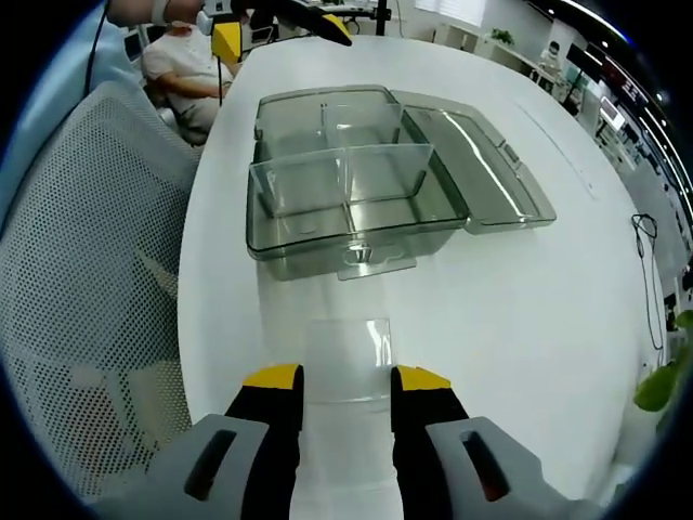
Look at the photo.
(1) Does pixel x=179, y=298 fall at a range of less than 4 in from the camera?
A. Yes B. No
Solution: B. No
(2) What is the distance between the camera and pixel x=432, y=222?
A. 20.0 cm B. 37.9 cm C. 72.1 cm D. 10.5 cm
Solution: D. 10.5 cm
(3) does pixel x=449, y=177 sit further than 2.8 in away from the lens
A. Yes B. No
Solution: A. Yes
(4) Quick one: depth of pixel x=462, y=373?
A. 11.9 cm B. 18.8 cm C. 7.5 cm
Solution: A. 11.9 cm
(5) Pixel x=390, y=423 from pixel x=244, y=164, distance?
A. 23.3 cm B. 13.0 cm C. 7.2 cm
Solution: A. 23.3 cm
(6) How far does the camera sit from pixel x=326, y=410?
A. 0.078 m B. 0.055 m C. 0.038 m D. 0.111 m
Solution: D. 0.111 m
